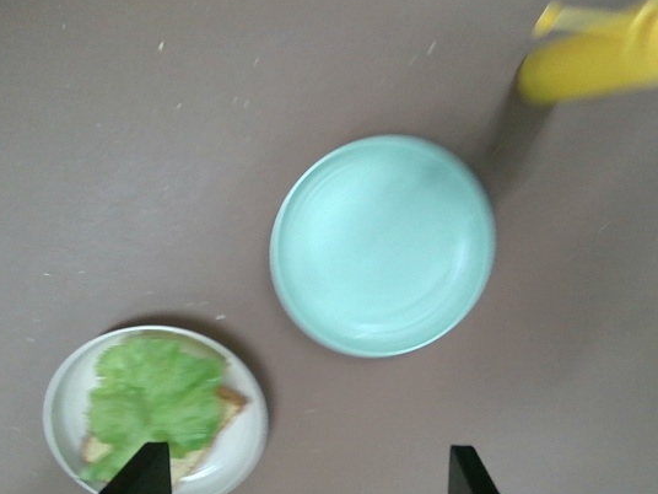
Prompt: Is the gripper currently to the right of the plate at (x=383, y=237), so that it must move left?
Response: No

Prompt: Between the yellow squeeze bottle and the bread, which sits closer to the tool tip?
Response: The yellow squeeze bottle

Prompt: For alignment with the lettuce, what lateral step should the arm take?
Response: 166 mm left

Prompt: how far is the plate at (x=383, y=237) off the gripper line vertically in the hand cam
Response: 68 mm up

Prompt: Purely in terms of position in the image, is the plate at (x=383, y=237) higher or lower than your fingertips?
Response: Higher

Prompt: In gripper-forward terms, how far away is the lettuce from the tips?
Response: ~276 mm

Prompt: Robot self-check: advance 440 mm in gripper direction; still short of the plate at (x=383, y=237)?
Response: No

